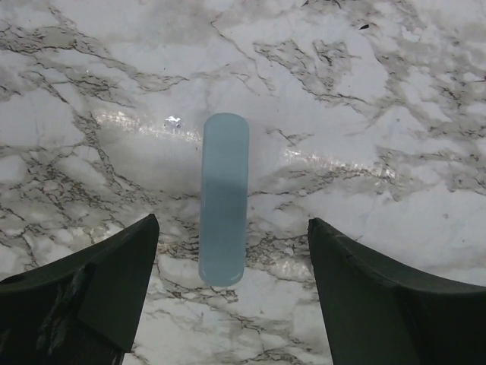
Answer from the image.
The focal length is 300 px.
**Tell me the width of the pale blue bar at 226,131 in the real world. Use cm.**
It's about 2.7 cm across.

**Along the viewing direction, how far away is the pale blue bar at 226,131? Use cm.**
Estimated at 17.5 cm.

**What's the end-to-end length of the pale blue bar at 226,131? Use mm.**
Best guess, 103 mm.

